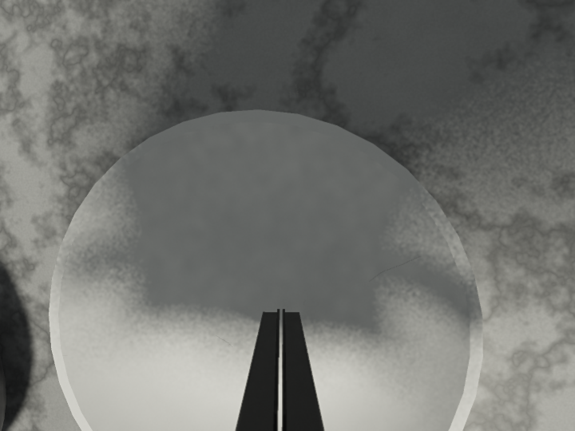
distance from fingertips to the bowl near (248, 250)	0.026 m
pixel (57, 429) side relative to gripper (left/right)	left
gripper approach offset of pixel (57, 429)	0.011 m
